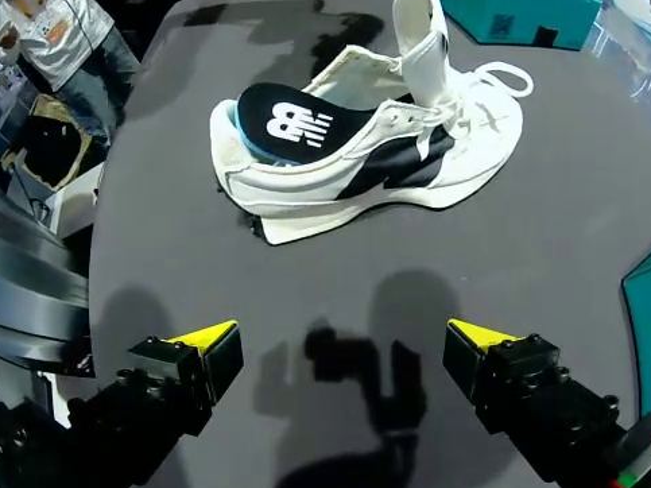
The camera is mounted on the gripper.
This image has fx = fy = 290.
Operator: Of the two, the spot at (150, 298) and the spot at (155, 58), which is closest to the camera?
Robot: the spot at (150, 298)
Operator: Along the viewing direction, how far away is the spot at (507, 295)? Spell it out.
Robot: two hundred eleven millimetres
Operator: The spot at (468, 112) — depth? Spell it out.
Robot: one hundred ninety-one millimetres
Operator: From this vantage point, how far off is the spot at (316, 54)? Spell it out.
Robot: three hundred forty-two millimetres
